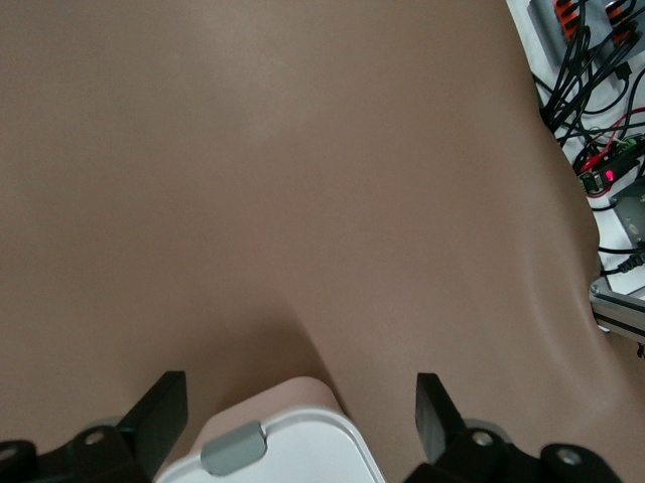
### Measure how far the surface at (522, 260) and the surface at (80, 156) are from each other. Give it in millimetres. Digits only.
611

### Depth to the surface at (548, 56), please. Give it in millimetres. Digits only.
529

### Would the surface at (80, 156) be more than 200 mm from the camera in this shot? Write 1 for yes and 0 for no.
1

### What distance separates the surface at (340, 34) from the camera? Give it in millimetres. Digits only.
501

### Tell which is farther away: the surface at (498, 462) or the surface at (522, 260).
surface at (522, 260)

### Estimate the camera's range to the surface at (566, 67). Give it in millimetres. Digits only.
519

